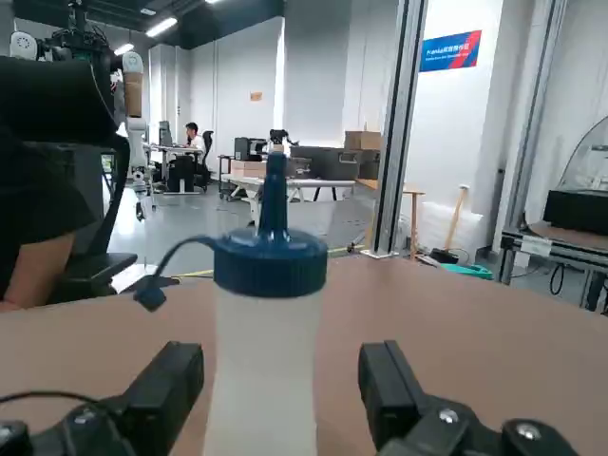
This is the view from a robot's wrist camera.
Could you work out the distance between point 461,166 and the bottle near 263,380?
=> approx. 363.8 centimetres
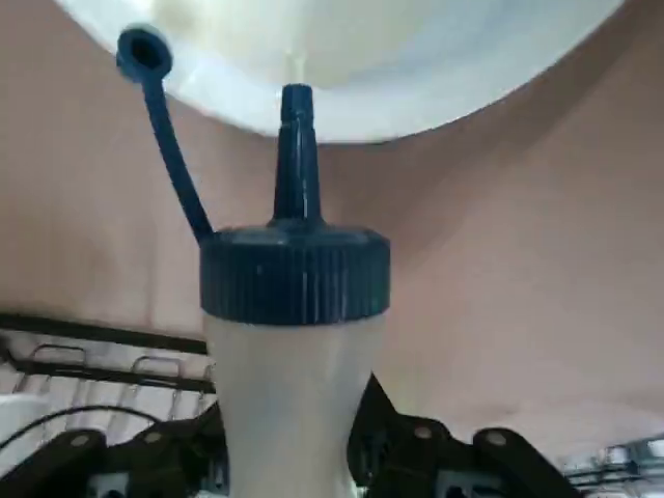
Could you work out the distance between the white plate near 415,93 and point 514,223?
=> approx. 11.9 centimetres
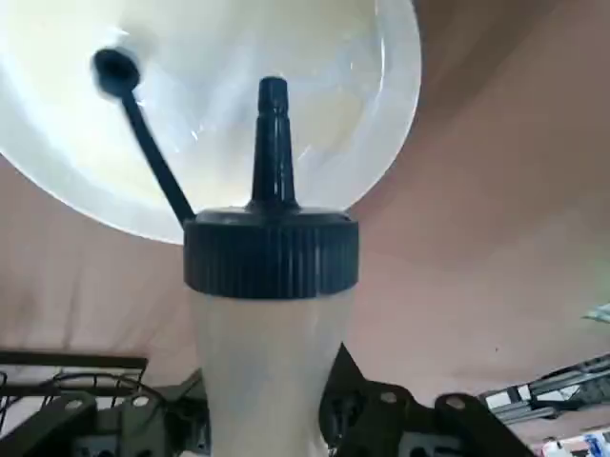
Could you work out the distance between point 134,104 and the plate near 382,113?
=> approx. 11.5 centimetres
